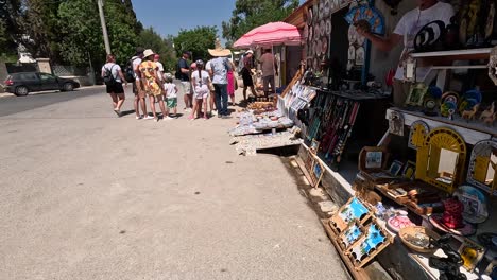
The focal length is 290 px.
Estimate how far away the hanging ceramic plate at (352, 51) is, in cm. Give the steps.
Edges: (352, 44), (351, 59)
True size: about 27.8 cm
Size in the image = sqrt((352 - 351)^2 + (59 - 44)^2) = 15 px
Distance = focal length * true size / size in the image = 290 * 27.8 / 15 = 537.5 cm
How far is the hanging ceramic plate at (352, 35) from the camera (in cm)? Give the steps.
Edges: (352, 24), (352, 44)
True size: about 34.5 cm
Size in the image = 44 - 24 = 20 px
Distance = focal length * true size / size in the image = 290 * 34.5 / 20 = 500.2 cm
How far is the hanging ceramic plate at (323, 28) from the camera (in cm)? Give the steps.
Edges: (322, 19), (322, 36)
True size: about 38.5 cm
Size in the image = 36 - 19 = 17 px
Distance = focal length * true size / size in the image = 290 * 38.5 / 17 = 656.8 cm
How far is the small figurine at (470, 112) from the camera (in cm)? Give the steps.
Edges: (461, 116), (479, 107)
True size: about 15.3 cm
Size in the image = sqrt((479 - 461)^2 + (116 - 107)^2) = 20 px
Distance = focal length * true size / size in the image = 290 * 15.3 / 20 = 221.8 cm
